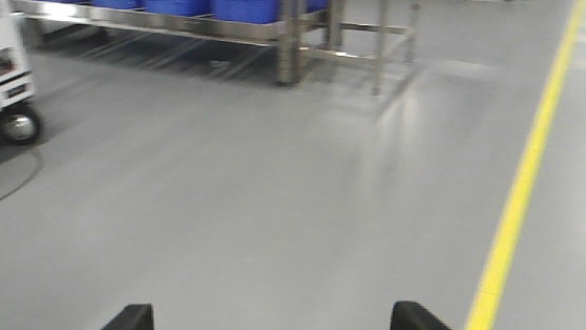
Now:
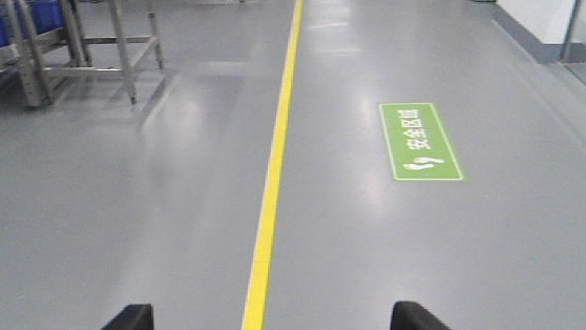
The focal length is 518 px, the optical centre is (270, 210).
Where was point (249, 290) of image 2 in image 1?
[470, 322]
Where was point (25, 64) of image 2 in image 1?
[286, 41]
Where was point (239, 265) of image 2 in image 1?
[463, 291]
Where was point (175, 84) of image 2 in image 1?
[422, 81]
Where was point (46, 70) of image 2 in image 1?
[301, 50]
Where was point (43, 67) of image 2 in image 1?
[300, 46]
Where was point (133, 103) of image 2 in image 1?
[375, 94]
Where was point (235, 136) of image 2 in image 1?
[479, 147]
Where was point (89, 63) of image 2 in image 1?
[339, 48]
